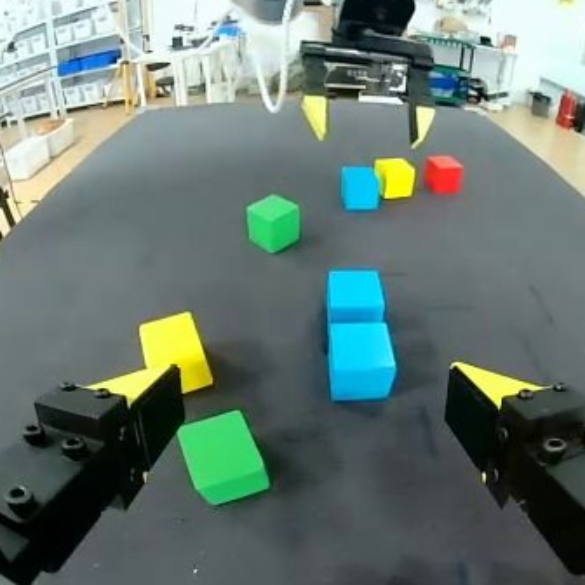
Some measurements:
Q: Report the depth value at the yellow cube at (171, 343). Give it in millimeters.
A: 166 mm
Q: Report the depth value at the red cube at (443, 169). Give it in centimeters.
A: 35.9 cm
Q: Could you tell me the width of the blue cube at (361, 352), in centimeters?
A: 3.1 cm
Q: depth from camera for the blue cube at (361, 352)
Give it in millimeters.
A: 171 mm
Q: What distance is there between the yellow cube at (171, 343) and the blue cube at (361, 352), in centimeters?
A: 9.4 cm
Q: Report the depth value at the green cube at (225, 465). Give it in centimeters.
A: 11.9 cm
